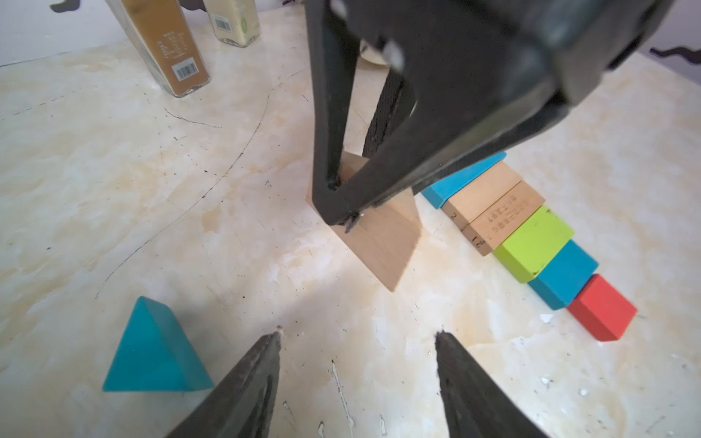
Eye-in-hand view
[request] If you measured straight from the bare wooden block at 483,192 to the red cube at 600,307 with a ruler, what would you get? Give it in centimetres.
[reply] My estimate is 10.4 cm.
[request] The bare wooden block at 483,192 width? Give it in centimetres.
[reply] I'd put it at 2.3 cm.
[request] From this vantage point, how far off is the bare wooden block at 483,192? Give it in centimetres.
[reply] Looks like 20.8 cm.
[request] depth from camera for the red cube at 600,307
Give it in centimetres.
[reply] It's 16.6 cm away.
